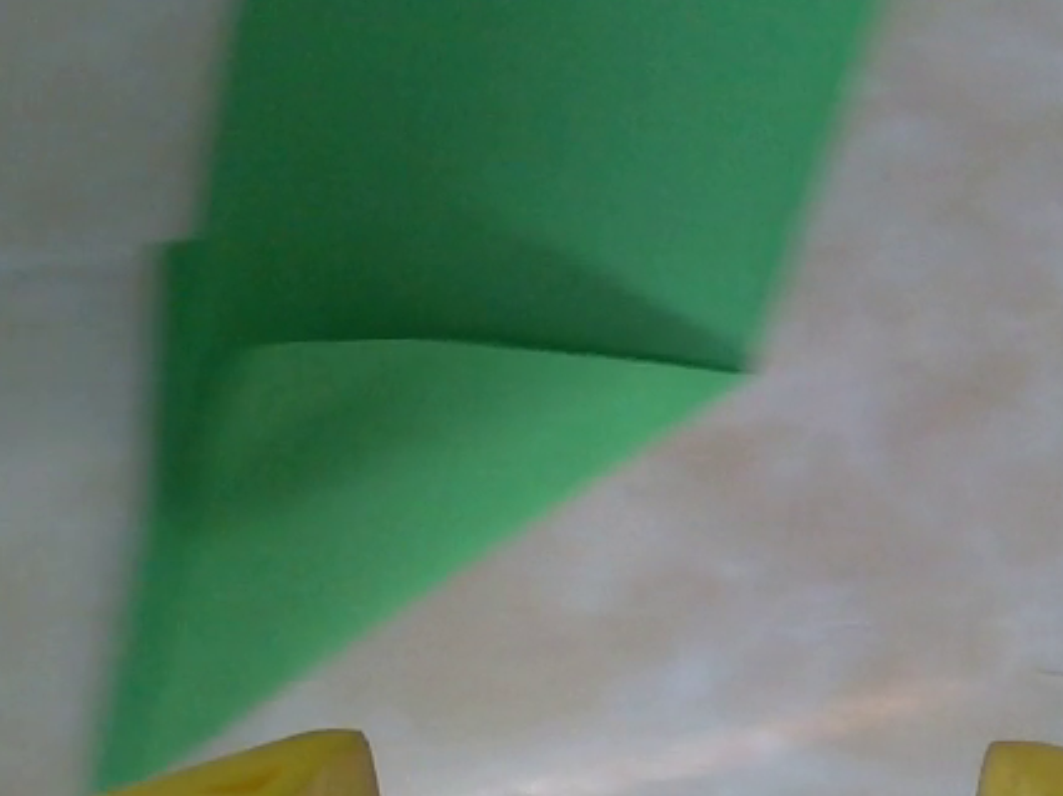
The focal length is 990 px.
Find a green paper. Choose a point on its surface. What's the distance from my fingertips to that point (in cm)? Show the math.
Where the fingertips would meet: pixel (678, 788), depth ~ 9.4 cm
Green paper: pixel (545, 58), depth ~ 16.8 cm
Forward = object depth - fingertip depth = 16.8 - 9.4 = 7.4 cm
Right of the fingertips ~ -2.2 cm
Down from the fingertips ~ -9.8 cm
Distance = sqrt(forward**2 + right**2 + down**2) = sqrt(7.4**2 + (-2.2)**2 + (-9.8)**2) = 12.5 cm
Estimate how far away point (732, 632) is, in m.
0.19
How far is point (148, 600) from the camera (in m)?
0.16
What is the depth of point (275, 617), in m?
0.17
